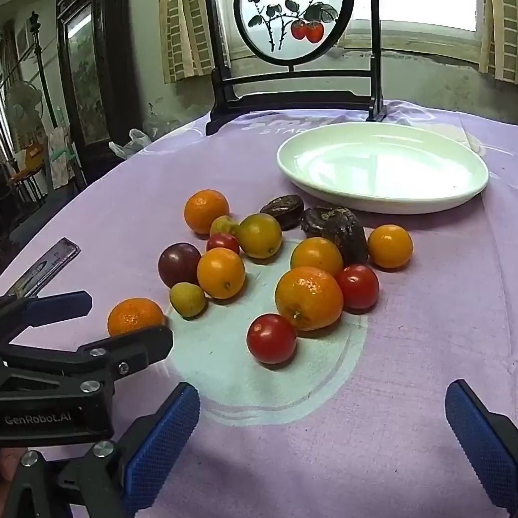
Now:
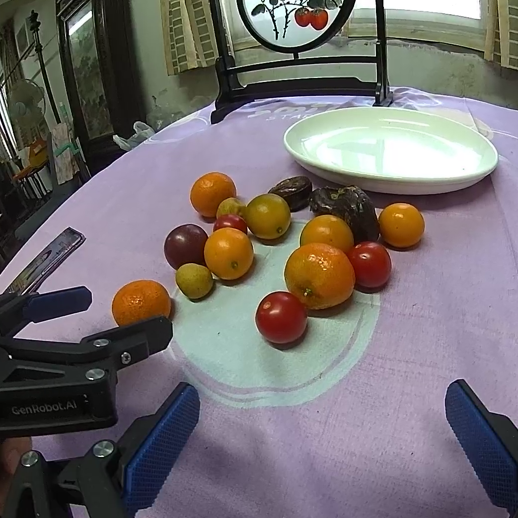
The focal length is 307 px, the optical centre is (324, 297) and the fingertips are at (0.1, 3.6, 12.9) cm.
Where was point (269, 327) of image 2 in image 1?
[260, 349]
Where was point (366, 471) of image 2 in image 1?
[351, 488]
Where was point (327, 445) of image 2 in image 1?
[314, 462]
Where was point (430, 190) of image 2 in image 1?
[421, 210]
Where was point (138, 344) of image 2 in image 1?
[136, 354]
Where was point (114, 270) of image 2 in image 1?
[109, 283]
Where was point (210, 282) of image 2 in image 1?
[203, 301]
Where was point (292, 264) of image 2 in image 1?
[282, 288]
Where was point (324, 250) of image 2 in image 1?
[313, 274]
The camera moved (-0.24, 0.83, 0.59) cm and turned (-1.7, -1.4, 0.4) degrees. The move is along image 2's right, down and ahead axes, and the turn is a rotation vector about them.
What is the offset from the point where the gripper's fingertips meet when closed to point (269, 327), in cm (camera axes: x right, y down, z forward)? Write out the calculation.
Match in image 1: (260, 349)
Lens distortion: small
Corrected for the turn = (260, 349) rotated by (1.7, 1.4, -0.4) degrees = (268, 340)
Shift in y = 340 - 327 = 13 px
Pixels from centre = 340 - 297 = 43 px
Depth = (focal length * move down - pixels from centre * move ahead) / shift = (307 * 0.83 - 43 * 0.59) / 13 = (254.81 - 25.37) / 13 = 229.44 / 13 = 17.6 cm
Right of the camera = (x - centre x) * depth / focal length = (269 - 324) * 17.6 / 307 = -3.2 cm
Down from the camera = (y - centre y) * depth / focal length = (327 - 297) * 17.6 / 307 = 1.7 cm
From the fingertips = (right, down, depth) - fingertips = (-3.2, 1.7, 17.6) - (0.1, 3.6, 12.9) = (-3.3, -1.9, 4.7) cm
Between the fingers? no
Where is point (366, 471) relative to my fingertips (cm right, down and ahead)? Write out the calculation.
Match in image 1: (351, 488)
Lens distortion: too large to triangulate
Depth by eye: about 13.0 cm
Right of the camera: about 2.0 cm
Down from the camera: about 8.4 cm
From the fingertips = (right, down, depth) - fingertips = (2.0, 8.4, 13.0) - (0.1, 3.6, 12.9) = (1.9, 4.8, 0.1) cm
Between the fingers? no
